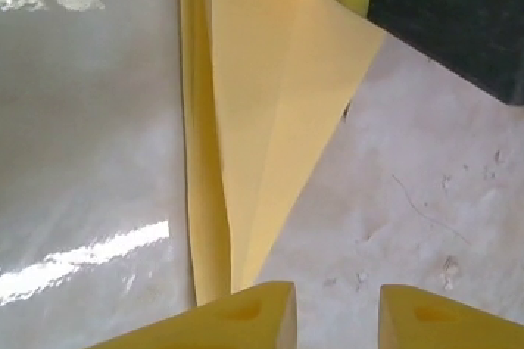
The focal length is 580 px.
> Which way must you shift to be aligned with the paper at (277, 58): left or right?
The lateral correction needed for the paper is to the left.
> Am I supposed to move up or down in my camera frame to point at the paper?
For the fingers to point right at the paper, the wrist-cam view says move up.
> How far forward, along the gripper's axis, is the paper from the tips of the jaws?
Along the tool axis, the paper sits beyond the tool tip by 70 millimeters.
